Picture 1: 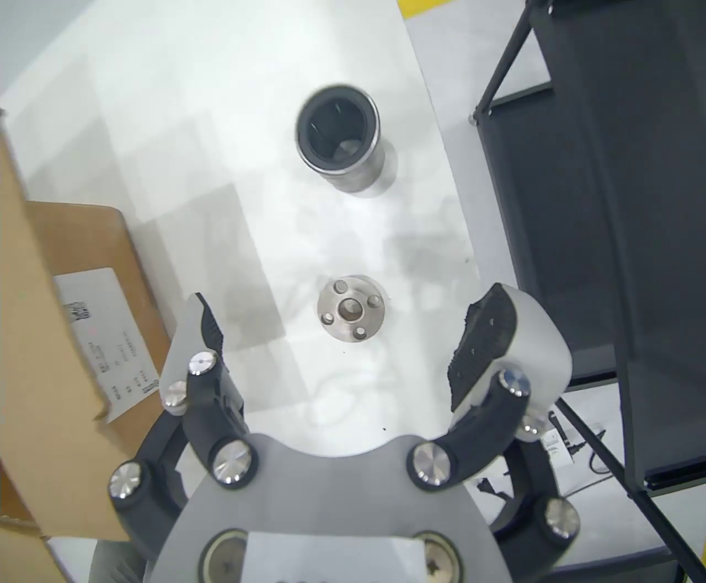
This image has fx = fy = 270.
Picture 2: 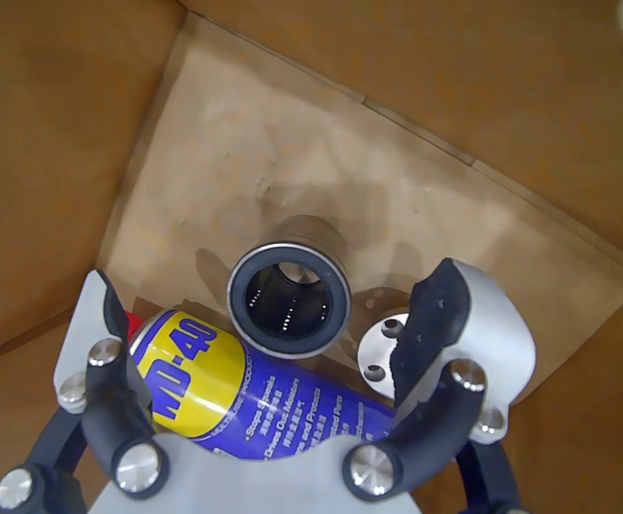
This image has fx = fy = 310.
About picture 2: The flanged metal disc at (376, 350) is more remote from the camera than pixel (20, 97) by 75 millimetres.
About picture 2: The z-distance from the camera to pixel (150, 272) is 202 millimetres.
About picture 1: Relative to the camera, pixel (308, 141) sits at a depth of 156 millimetres.
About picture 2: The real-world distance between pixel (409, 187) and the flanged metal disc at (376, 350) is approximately 91 millimetres.
